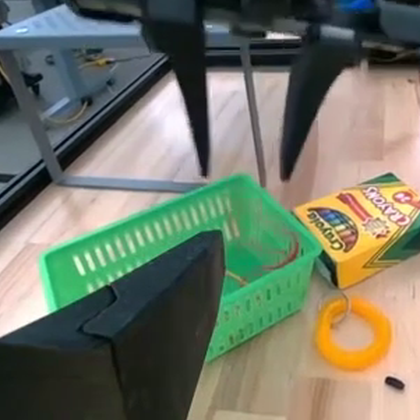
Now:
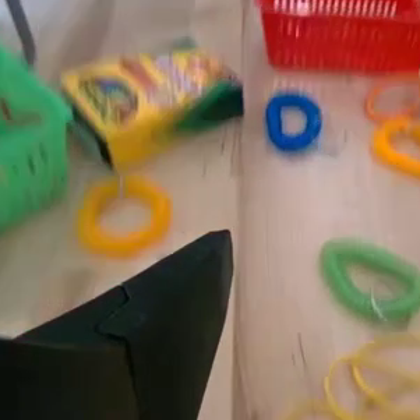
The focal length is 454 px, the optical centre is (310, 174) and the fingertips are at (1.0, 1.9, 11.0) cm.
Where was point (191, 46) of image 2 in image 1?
[394, 180]
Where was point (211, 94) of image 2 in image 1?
[417, 224]
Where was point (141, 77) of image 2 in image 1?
[357, 208]
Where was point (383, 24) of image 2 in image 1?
out of view
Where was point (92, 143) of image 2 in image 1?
[321, 265]
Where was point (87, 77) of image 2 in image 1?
[313, 208]
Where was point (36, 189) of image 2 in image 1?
[287, 305]
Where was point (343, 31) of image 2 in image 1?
out of view
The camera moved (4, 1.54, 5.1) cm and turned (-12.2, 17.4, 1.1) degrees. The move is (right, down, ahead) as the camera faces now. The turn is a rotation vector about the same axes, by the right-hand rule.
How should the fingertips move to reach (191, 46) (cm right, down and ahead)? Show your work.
Same point in image 1: (394, 180)
Lens distortion: small
Corrected for the turn = (394, 180) rotated by (12.2, -17.4, -1.1) degrees = (254, 81)
Parallax in x = 254 − 191 = 63 px
Pixels from centre = 254 − 310 = -56 px
Depth = (focal length × move right − pixels from centre × move ahead) ÷ parallax = (454 × 4 − (-56) × 5.1) ÷ 63 = (1816 − (-285.6)) ÷ 63 = 2101.6 ÷ 63 = 33.4 cm
Right of the camera = (x − centre x) × depth ÷ focal length = (191 − 310) × 33.4 ÷ 454 = -8.8 cm
Down from the camera = (y − centre y) × depth ÷ focal length = (46 − 174) × 33.4 ÷ 454 = -9.4 cm
From the fingertips = (right, down, depth) − fingertips = (-8.8, -9.4, 33.4) − (1.0, 1.9, 11.0) = (-9.8, -11.3, 22.4) cm
Would the fingertips close on that exact spot? no
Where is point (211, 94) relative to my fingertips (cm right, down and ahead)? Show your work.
Same point in image 1: (417, 224)
Lens distortion: small
Corrected for the turn = (417, 224) rotated by (12.2, -17.4, -1.1) degrees = (277, 125)
Parallax in x = 277 − 211 = 66 px
Pixels from centre = 277 − 310 = -33 px
Depth = (focal length × move right − pixels from centre × move ahead) ÷ parallax = (454 × 4 − (-33) × 5.1) ÷ 66 = (1816 − (-168.3)) ÷ 66 = 1984.3 ÷ 66 = 30.1 cm
Right of the camera = (x − centre x) × depth ÷ focal length = (211 − 310) × 30.1 ÷ 454 = -6.6 cm
Down from the camera = (y − centre y) × depth ÷ focal length = (94 − 174) × 30.1 ÷ 454 = -5.3 cm
From the fingertips = (right, down, depth) − fingertips = (-6.6, -5.3, 30.1) − (1.0, 1.9, 11.0) = (-7.6, -7.2, 19.1) cm
Would the fingertips close on that exact spot? no
